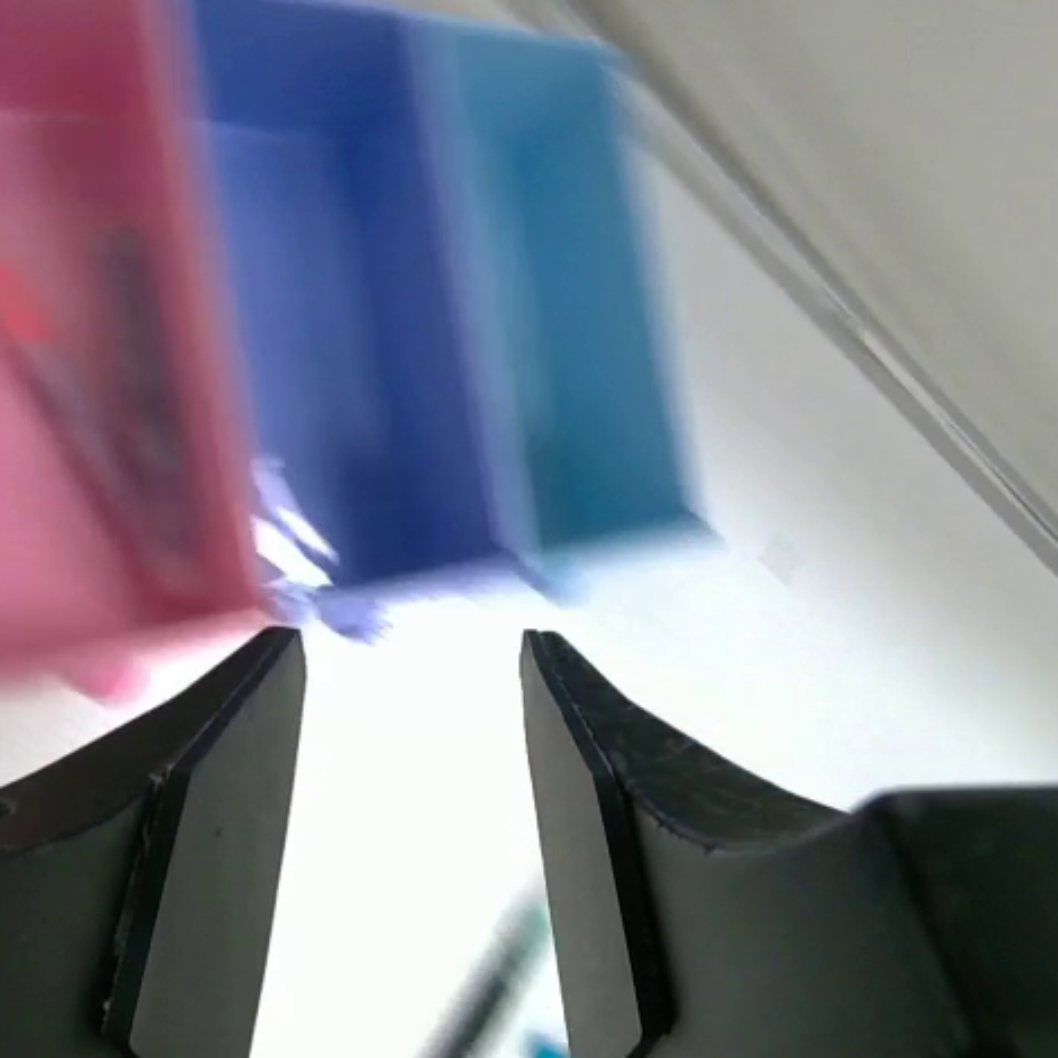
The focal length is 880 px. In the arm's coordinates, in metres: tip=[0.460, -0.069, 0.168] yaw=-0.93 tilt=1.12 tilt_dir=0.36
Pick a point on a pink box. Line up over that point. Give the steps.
Pink box: pixel (12, 124)
Spot straight below the gripper: (192, 667)
Gap right in the picture ≈ -0.063 m
Gap up in the picture ≈ 0.161 m
Picture right, in the arm's axes = (cos(yaw), sin(yaw)) = (cos(-0.93), sin(-0.93)) = (0.598, -0.802)
Picture up, in the arm's axes = (-sin(yaw), cos(yaw)) = (0.802, 0.598)
Move = gap right * picture right + gap up * picture up = -0.063 * (0.598, -0.802) + 0.161 * (0.802, 0.598) = (0.091, 0.147) m
Goal = tip + move = (0.460, -0.069) + (0.091, 0.147) = (0.551, 0.078) m
Distance to move = sqrt(0.091^2 + 0.147^2) = 0.173 m
Already lined up (within 0.02 m)? 0.173 >= 0.02, so no
